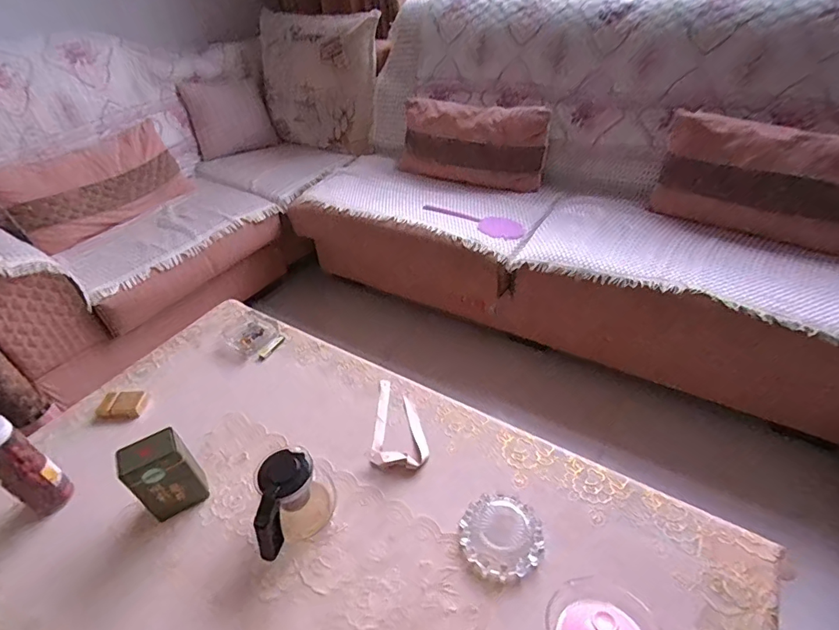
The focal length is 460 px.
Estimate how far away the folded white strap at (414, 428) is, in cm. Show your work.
Endpoints: (385, 379), (385, 468)
True span ≈ 17.3 cm
Apparent span = 468 - 379 = 89 px
Depth = focal length · true span / apparent span = 460 · 17.3 / 89 = 89.4 cm
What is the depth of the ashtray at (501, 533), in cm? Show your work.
Endpoints: (501, 494), (501, 583)
True span ≈ 14.1 cm
Apparent span = 583 - 494 = 89 px
Depth = focal length · true span / apparent span = 460 · 14.1 / 89 = 72.9 cm
